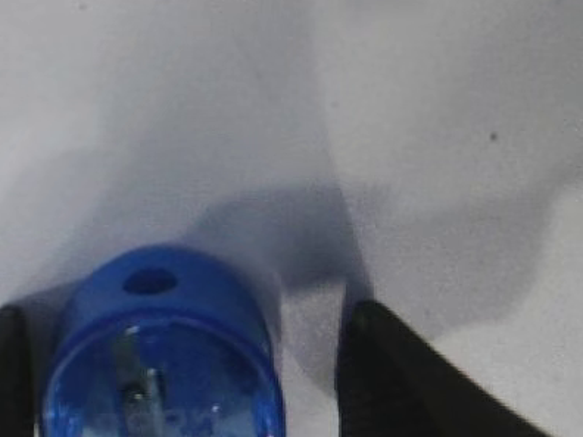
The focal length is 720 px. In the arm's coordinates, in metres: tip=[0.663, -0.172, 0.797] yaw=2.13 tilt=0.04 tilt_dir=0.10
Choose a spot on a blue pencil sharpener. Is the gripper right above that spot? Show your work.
Blue pencil sharpener: at (162, 418)
Where the gripper would land: (183, 324)
Gap right in the picture ≈ -0.002 m
Gap up in the picture ≈ -0.002 m
Picture right, in the arm's axes = (cos(yaw), sin(yaw)) = (cos(2.13), sin(2.13)) = (-0.531, 0.848)
Picture up, in the arm's axes = (-sin(yaw), cos(yaw)) = (-0.848, -0.531)
Move = gap right × picture right + gap up × picture up = -0.002 × (-0.531, 0.848) + (-0.002) × (-0.848, -0.531) = (0.003, -0.001) m
Target = tip + move = (0.663, -0.172) + (0.003, -0.001) = (0.666, -0.173) m
Length of the move = √(0.003² + (-0.001)²) = 0.003 m
Lined up (within 0.02 m)? 0.003 < 0.02, so yes
